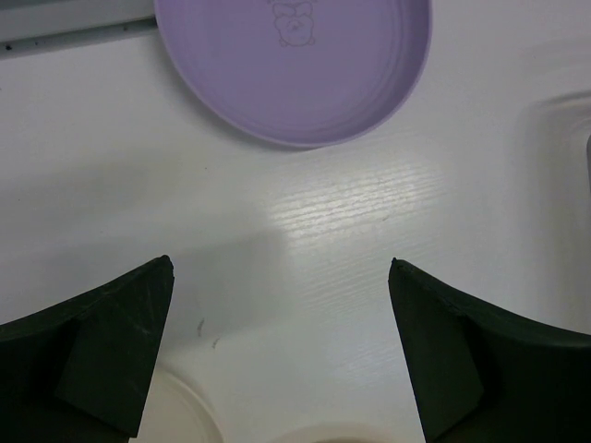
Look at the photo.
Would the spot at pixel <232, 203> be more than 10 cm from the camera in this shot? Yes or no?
yes
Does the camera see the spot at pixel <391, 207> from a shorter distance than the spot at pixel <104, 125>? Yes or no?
no
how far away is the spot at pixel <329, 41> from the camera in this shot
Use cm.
about 28.0 cm
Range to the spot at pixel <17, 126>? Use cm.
about 23.9 cm
